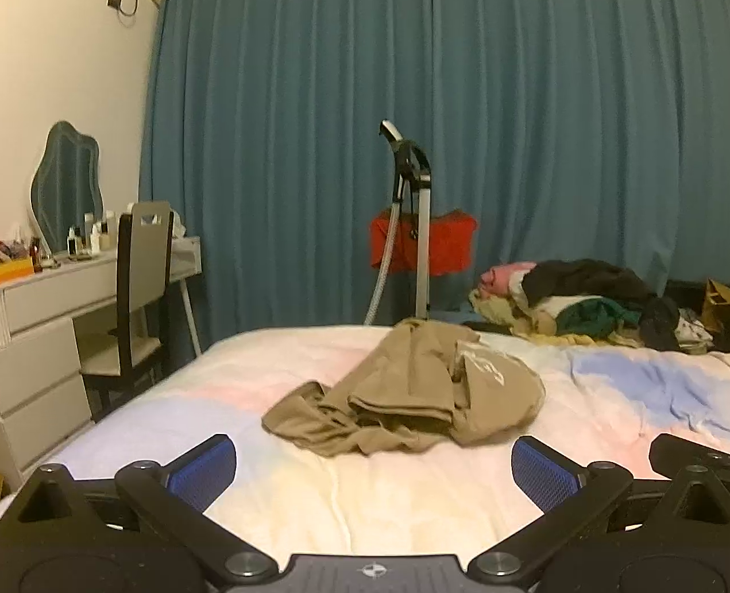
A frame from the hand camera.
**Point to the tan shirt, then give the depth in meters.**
column 412, row 390, 0.51 m

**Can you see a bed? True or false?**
true

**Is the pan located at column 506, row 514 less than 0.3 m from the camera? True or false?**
not in frame

